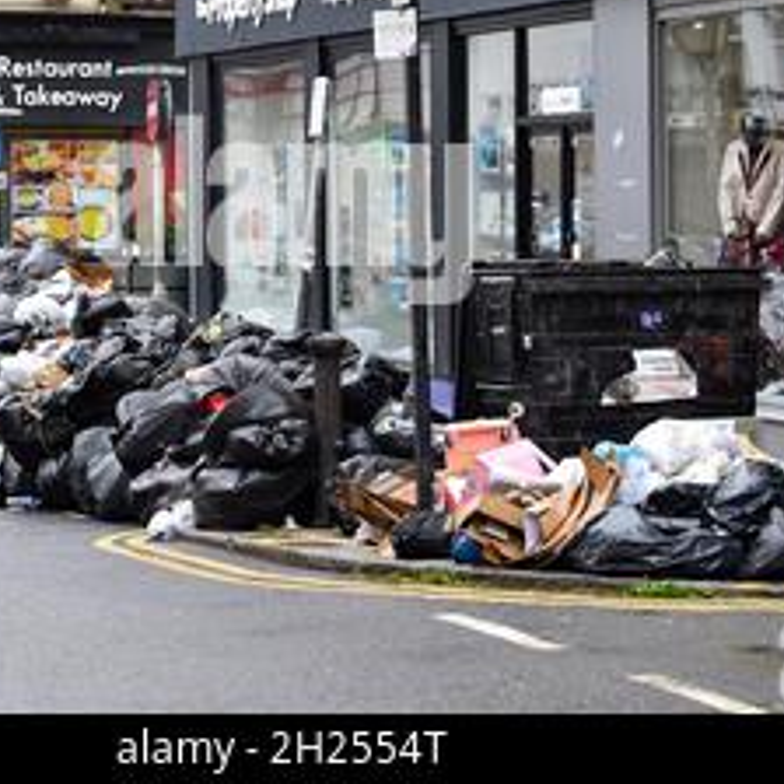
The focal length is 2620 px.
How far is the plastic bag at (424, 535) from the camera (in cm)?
1251.6
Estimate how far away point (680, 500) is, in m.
12.12
